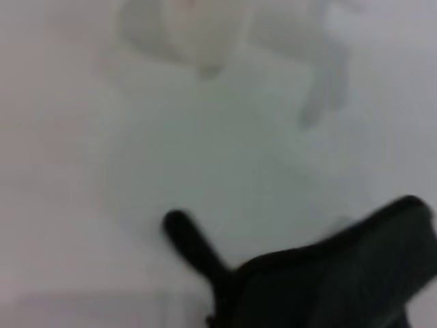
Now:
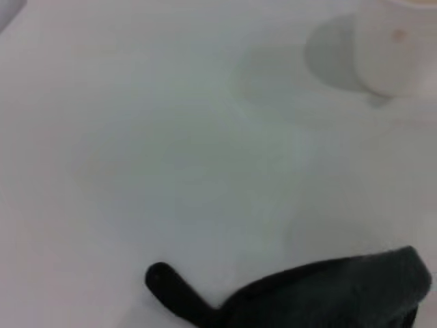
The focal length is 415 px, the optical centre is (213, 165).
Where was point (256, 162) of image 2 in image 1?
[66, 129]
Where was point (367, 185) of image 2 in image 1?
[181, 150]
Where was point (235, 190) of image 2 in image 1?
[41, 160]
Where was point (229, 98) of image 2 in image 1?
[38, 60]
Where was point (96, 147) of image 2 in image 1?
out of view
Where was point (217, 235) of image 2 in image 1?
[16, 210]
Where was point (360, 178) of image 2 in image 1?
[175, 144]
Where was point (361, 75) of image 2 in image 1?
[180, 42]
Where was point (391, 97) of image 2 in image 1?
[207, 65]
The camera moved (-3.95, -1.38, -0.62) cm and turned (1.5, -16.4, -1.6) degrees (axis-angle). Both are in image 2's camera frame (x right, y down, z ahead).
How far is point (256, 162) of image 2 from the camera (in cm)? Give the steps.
In image 1: (66, 129)
Lens distortion: small
Corrected for the turn = (66, 129) rotated by (-1.5, 16.4, 1.6) degrees = (191, 139)
Parallax in x = 191 - 256 = -65 px
Pixels from centre = 191 - 213 = -22 px
Depth = (focal length * move right - pixels from centre * move ahead) / parallax = (415 * (-3.95) - (-22) * (-0.62)) / (-65) = (-1639.25 - 13.64) / (-65) = -1652.89 / (-65) = 25.4 cm
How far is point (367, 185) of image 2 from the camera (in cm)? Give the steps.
In image 1: (181, 150)
Lens distortion: small
Corrected for the turn = (181, 150) rotated by (-1.5, 16.4, 1.6) degrees = (301, 162)
Parallax in x = 301 - 367 = -66 px
Pixels from centre = 301 - 213 = 88 px
Depth = (focal length * move right - pixels from centre * move ahead) / parallax = (415 * (-3.95) - 88 * (-0.62)) / (-66) = (-1639.25 - (-54.56)) / (-66) = -1584.69 / (-66) = 24.0 cm
